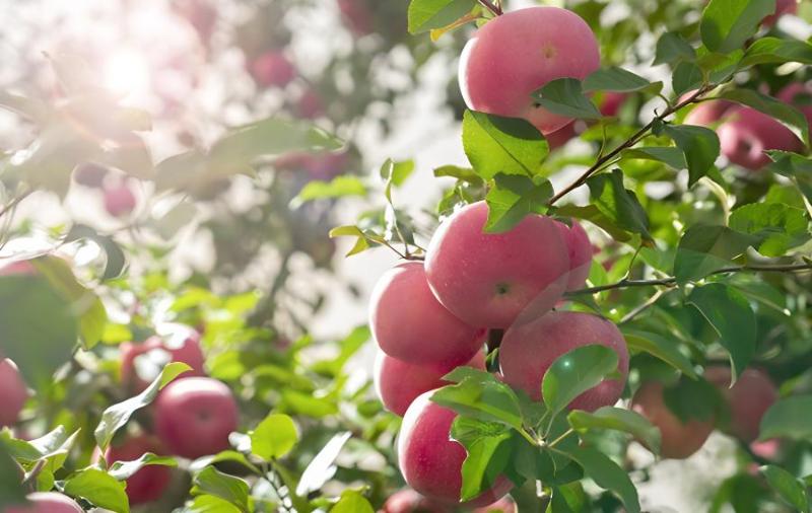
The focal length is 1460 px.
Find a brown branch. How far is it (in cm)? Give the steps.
Location: (628, 144)
Opposite edges: (547, 203), (707, 85)
Apparent span = sqrt((707 - 547)^2 + (203 - 85)^2) = 199 px
Real span: about 11.2 cm
Depth = focal length * real span / apparent span = 1460 * 11.2 / 199 = 82.2 cm
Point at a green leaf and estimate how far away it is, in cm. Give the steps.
Location: (134, 405)
Opposite edges: (95, 438), (184, 363)
Apparent span = sqrt((184 - 95)^2 + (438 - 363)^2) = 116 px
Real span: about 7.0 cm
Depth = focal length * real span / apparent span = 1460 * 7.0 / 116 = 88.1 cm
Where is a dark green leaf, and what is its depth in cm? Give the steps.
Location: (729, 321)
Opposite edges: (709, 283), (749, 362)
Apparent span = sqrt((749 - 709)^2 + (362 - 283)^2) = 89 px
Real span: about 5.0 cm
Depth = focal length * real span / apparent span = 1460 * 5.0 / 89 = 82.0 cm
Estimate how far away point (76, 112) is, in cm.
66.7
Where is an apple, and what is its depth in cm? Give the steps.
Location: (496, 267)
Opposite edges: (425, 263), (567, 273)
Apparent span = sqrt((567 - 425)^2 + (273 - 263)^2) = 142 px
Real span: about 8.1 cm
Depth = focal length * real span / apparent span = 1460 * 8.1 / 142 = 83.3 cm
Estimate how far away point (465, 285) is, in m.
0.826
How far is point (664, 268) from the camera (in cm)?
97.7
